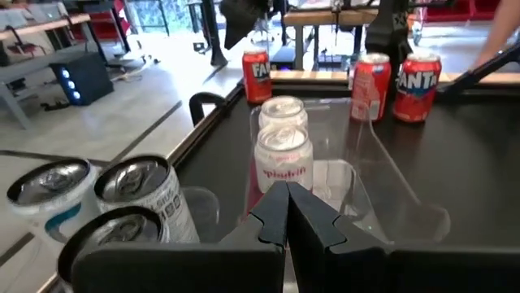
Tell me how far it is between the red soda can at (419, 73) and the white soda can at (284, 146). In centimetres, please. Roughly 35 centimetres.
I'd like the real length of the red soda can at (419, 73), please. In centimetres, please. I'd say 13 centimetres.
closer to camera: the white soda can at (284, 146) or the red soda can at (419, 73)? The white soda can, I think.
